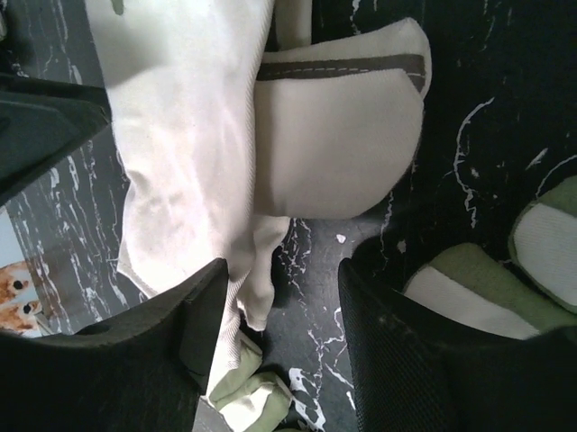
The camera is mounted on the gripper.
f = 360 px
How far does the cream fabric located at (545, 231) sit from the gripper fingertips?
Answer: 0.092 metres
